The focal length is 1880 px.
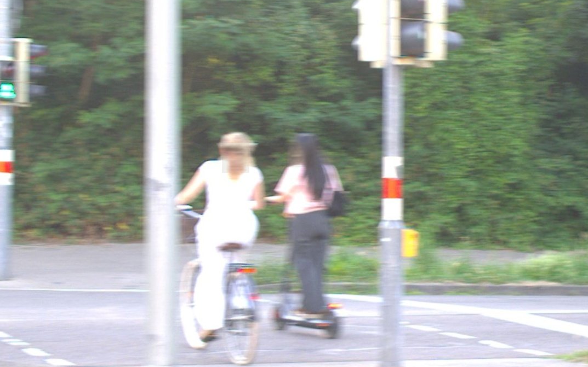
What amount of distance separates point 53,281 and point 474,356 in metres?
10.4

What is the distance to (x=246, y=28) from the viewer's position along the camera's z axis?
29.1 meters

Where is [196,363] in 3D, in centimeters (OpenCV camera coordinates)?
(-73, 135, 1419)

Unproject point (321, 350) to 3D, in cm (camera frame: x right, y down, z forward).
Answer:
(23, 137, 1540)

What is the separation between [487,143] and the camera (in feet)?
102

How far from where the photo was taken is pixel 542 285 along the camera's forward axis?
23908mm

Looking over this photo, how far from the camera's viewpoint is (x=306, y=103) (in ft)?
104

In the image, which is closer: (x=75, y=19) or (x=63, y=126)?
(x=63, y=126)

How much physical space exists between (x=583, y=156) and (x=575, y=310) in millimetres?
13595

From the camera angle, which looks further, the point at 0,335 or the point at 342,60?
the point at 342,60

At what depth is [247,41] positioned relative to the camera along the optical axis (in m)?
30.3

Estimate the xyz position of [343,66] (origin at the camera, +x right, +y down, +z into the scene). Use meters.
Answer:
(0.83, -1.97, 31.68)

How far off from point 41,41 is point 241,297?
16.9 meters

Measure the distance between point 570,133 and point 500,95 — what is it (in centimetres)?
516

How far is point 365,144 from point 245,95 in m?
2.89

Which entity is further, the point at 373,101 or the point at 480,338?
the point at 373,101

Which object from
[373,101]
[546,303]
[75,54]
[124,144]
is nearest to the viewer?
[546,303]

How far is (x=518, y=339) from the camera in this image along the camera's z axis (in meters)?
16.7

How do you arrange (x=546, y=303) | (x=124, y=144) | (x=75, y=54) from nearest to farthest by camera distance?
(x=546, y=303) → (x=75, y=54) → (x=124, y=144)

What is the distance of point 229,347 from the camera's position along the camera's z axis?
47.1 feet

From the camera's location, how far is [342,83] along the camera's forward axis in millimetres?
31462

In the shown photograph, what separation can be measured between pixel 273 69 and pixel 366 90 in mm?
2178

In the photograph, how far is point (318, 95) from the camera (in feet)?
105
